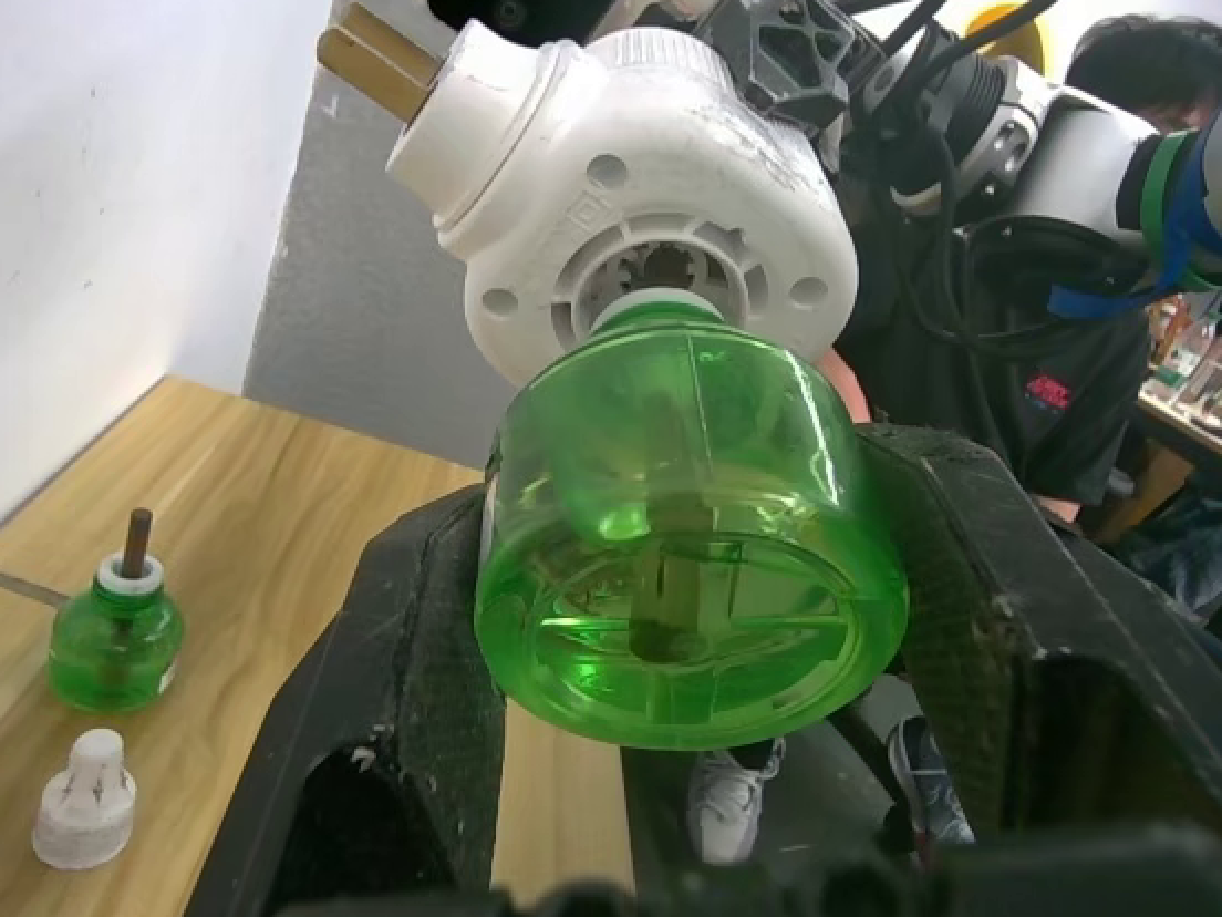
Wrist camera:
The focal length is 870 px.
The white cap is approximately 2.8 cm in width.
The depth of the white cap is 27.0 cm.
